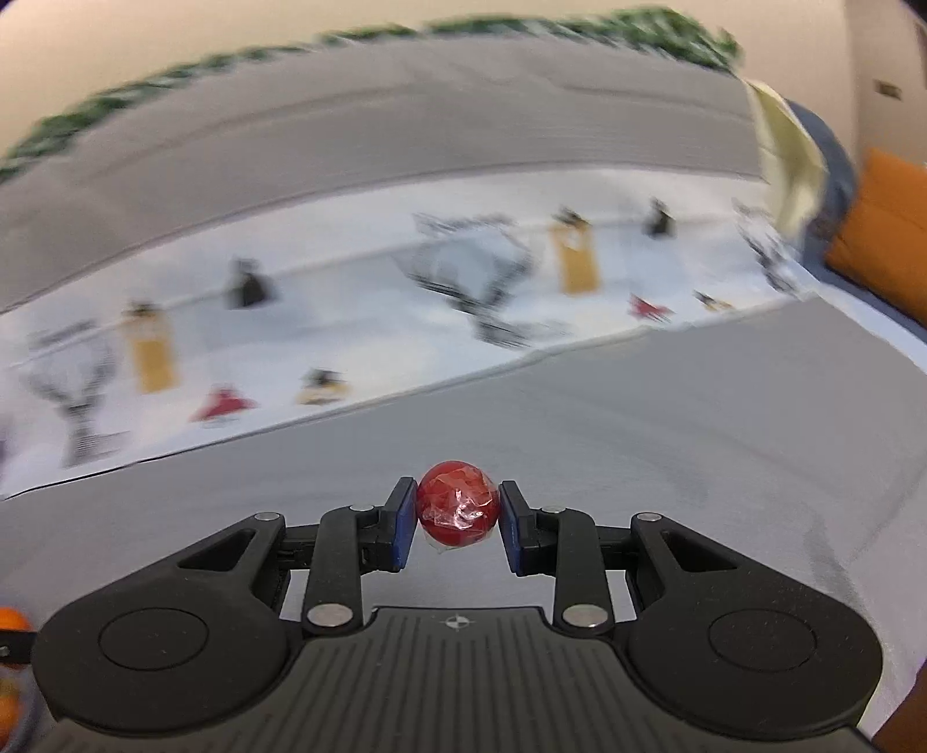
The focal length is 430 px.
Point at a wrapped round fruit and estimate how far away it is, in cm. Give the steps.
Position in the image: (459, 510)
Endpoints: (458, 461), (458, 547)
Span in pixels = 547 - 461 = 86 px
Actual span: about 2.6 cm
Depth = focal length * actual span / span in pixels = 430 * 2.6 / 86 = 13.0 cm
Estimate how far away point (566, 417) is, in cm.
41.5
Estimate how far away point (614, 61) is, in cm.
52.6
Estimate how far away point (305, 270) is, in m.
0.510
